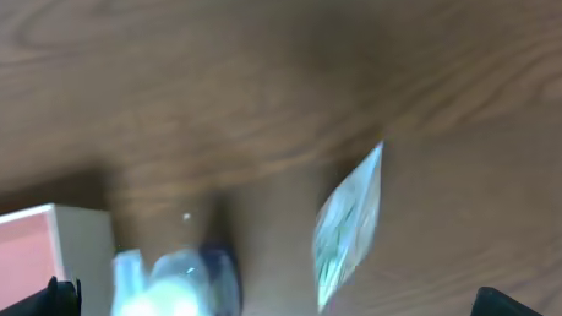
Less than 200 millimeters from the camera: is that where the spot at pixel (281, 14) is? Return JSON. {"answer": false}
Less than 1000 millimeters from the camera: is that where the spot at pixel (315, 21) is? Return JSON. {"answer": true}
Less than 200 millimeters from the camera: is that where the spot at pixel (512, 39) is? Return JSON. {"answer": false}
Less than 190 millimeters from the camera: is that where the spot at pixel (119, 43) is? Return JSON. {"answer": false}
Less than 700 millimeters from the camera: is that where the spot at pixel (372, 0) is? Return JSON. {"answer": true}
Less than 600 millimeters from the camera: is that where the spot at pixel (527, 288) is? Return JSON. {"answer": true}
